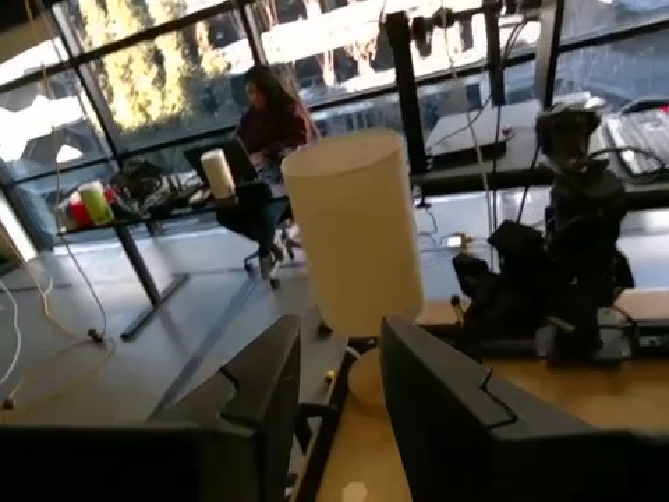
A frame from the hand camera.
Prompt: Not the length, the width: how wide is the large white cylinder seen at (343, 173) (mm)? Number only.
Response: 144

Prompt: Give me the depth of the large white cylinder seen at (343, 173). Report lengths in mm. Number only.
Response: 509

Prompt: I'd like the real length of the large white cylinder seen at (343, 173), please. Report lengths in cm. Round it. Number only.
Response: 27

